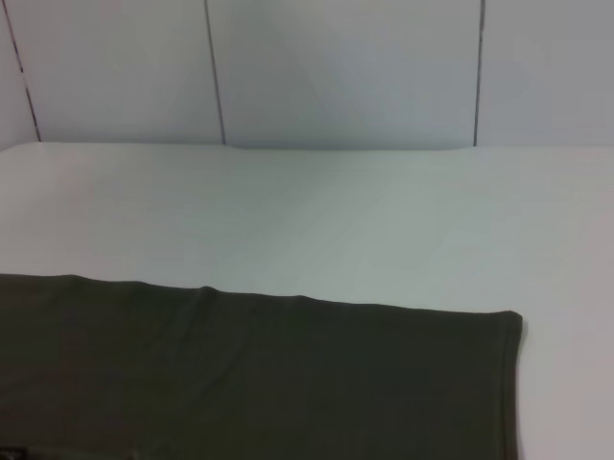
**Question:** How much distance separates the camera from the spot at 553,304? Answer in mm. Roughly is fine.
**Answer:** The camera's distance to the spot at 553,304 comes out to 453mm.

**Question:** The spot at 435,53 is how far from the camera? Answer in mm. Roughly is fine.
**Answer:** From the viewpoint of this photo, the spot at 435,53 is 790mm away.

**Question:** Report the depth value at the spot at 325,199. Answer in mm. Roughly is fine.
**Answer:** Along the camera's viewing axis, the spot at 325,199 is 698mm out.

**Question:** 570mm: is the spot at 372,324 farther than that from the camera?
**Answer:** no

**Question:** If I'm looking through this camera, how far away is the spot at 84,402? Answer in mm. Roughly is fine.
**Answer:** Relative to the camera, the spot at 84,402 sits at a depth of 383mm.

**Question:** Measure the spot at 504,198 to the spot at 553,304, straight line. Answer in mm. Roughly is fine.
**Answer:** The 3D distance between the spot at 504,198 and the spot at 553,304 comes to 231mm.

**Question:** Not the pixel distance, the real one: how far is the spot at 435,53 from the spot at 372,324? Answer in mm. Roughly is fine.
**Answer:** Between the spot at 435,53 and the spot at 372,324, the distance is 482mm.

